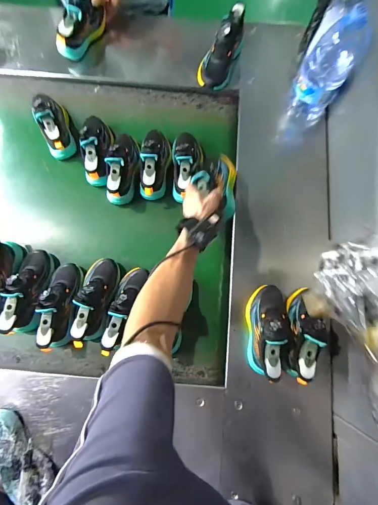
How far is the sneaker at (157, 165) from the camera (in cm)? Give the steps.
Edges: (155, 129), (155, 200)
True size across the view ≈ 18.0 cm
Size in the image = 200 - 129 = 71 px
Focal length ≈ 290 px
Distance = focal length · true size / size in the image = 290 · 18.0 / 71 = 73.5 cm
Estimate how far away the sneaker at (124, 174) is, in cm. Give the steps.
Edges: (121, 134), (121, 206)
True size across the view ≈ 18.2 cm
Size in the image = 206 - 134 = 72 px
Distance = focal length · true size / size in the image = 290 · 18.2 / 72 = 73.3 cm
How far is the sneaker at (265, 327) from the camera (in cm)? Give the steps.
Edges: (266, 284), (271, 381)
True size across the view ≈ 20.9 cm
Size in the image = √((271 - 266)² + (381 - 284)²) = 97 px
Distance = focal length · true size / size in the image = 290 · 20.9 / 97 = 62.5 cm
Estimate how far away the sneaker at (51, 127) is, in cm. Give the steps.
Edges: (39, 93), (71, 158)
True size across the view ≈ 18.5 cm
Size in the image = √((71 - 39)² + (158 - 93)²) = 72 px
Distance = focal length · true size / size in the image = 290 · 18.5 / 72 = 74.5 cm
